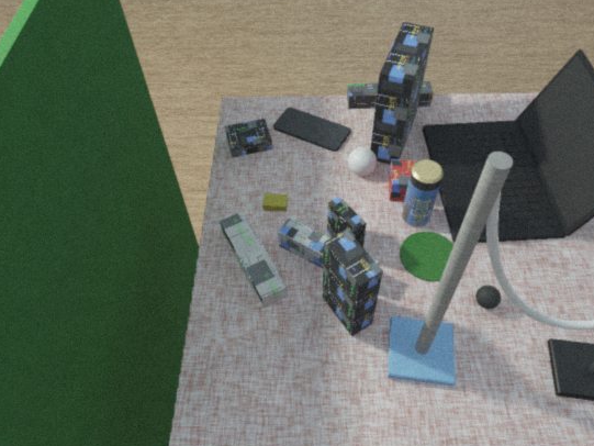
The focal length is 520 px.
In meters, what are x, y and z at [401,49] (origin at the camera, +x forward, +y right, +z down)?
(0.935, 0.190, -0.315)

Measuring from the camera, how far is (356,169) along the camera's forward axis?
40.02 inches

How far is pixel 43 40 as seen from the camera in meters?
0.73

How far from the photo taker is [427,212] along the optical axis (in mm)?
933

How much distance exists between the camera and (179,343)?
1481 millimetres

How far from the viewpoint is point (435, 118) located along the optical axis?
1.14m

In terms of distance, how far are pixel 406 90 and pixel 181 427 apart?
66.2 cm

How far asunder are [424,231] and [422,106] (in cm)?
34.9

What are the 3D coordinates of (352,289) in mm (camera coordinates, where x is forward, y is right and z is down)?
(735, 80, 94)

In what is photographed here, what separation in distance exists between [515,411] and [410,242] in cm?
32.2

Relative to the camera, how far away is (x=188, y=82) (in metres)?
2.27

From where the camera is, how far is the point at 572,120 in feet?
3.16

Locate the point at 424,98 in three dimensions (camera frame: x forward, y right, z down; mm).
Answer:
(1145, 283, -277)

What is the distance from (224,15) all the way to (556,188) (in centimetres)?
205.8

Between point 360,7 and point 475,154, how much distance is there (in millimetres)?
1799

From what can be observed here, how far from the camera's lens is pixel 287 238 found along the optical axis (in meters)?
0.92

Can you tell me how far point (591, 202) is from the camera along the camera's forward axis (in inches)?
35.24

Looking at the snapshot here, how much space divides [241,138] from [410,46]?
38.3 cm
